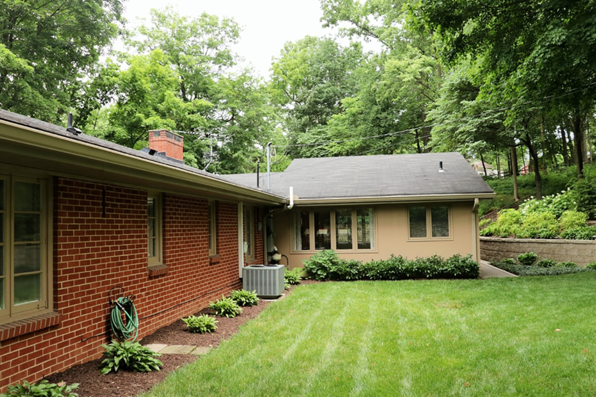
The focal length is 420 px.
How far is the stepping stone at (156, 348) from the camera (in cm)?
534.4
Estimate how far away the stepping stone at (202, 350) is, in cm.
527.0
